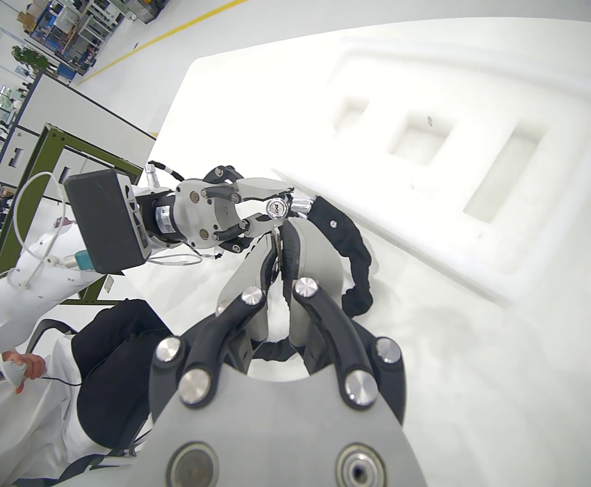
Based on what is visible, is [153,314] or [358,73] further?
[153,314]

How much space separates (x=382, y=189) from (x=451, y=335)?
15.9 cm

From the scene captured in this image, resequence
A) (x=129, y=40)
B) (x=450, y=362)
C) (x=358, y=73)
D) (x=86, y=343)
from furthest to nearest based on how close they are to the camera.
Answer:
(x=129, y=40) > (x=86, y=343) > (x=358, y=73) > (x=450, y=362)

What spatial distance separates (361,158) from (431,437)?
29.1 cm

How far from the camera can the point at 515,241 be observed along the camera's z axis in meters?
0.16

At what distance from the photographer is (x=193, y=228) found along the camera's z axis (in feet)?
0.76

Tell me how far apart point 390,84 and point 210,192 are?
0.24 metres

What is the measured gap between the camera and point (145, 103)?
252.9 centimetres

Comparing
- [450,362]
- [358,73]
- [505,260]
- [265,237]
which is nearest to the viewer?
[265,237]

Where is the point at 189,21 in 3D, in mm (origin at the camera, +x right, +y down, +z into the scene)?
(-1096, -2572, 2431)

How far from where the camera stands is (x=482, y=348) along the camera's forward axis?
18.7 cm

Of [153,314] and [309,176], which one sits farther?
[153,314]

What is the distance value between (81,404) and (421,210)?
2.957ft

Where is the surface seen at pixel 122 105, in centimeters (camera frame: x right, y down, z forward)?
(-223.3, -186.3, 296.9)

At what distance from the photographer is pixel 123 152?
69.27 inches

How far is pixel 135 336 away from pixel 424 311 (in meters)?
0.74

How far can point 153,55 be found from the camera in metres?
2.80

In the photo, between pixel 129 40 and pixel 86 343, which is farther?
pixel 129 40

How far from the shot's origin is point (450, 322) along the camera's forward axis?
0.672 ft

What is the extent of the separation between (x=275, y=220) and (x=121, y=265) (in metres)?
0.12

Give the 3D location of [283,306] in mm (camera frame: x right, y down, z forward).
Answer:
(-1, 92, 301)

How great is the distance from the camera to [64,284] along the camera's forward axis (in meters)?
0.27

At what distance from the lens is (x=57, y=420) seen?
0.54 metres
